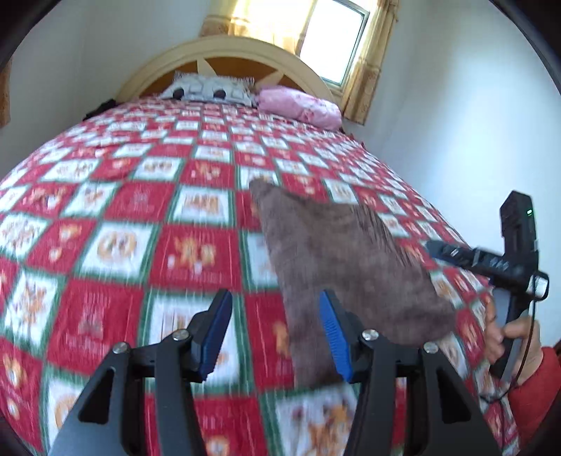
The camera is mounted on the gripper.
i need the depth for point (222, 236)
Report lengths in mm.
259
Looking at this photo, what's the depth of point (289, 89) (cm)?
122.4
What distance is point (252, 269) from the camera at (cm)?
23.3
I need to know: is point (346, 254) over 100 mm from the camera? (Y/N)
Y
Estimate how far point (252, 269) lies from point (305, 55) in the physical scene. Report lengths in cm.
188.7
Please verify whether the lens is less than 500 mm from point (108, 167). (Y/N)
Y
